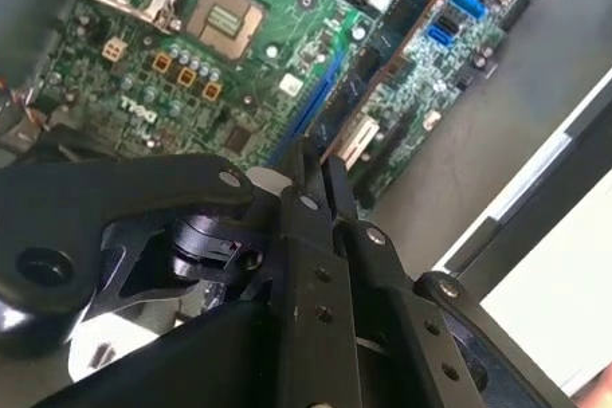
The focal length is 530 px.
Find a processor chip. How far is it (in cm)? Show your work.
Pixel: (227, 18)
Endpoints: (197, 3), (252, 35)
Apparent size = sqrt((252 - 197)^2 + (35 - 3)^2) = 64 px
Physical size: about 4.0 cm
Depth = focal length * physical size / apparent size = 530 * 4.0 / 64 = 33.1 cm
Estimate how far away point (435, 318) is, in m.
0.09
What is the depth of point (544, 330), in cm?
47.4
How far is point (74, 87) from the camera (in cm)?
36.1
